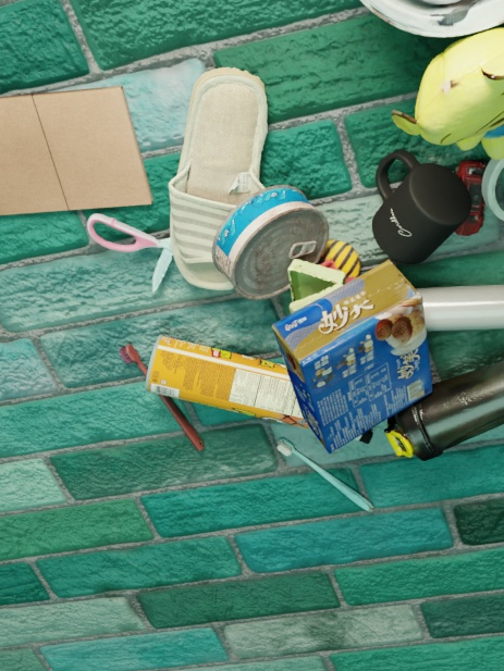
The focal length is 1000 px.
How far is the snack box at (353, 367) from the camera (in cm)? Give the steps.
Edges: (292, 388), (425, 317)
Real size across the view ≈ 17.4 cm
Size in pixels = √((425 - 292)² + (388 - 317)²) = 151 px
Distance from the camera = focal length · real size / size in pixels = 1000 · 17.4 / 151 = 115.2 cm
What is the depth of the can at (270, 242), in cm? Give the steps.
Edges: (234, 289), (316, 208)
Real size across the view ≈ 13.0 cm
Size in pixels = √((316 - 234)² + (289 - 208)²) = 115 px
Distance from the camera = focal length · real size / size in pixels = 1000 · 13.0 / 115 = 113.0 cm
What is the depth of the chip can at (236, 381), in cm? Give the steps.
Edges: (147, 368), (298, 404)
Real size across the view ≈ 19.8 cm
Size in pixels = √((298 - 147)² + (404 - 368)²) = 155 px
Distance from the camera = focal length · real size / size in pixels = 1000 · 19.8 / 155 = 127.7 cm
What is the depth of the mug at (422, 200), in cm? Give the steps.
Edges: (404, 149), (404, 265)
Real size across the view ≈ 12.7 cm
Size in pixels = 265 - 149 = 116 px
Distance from the camera = focal length · real size / size in pixels = 1000 · 12.7 / 116 = 109.5 cm
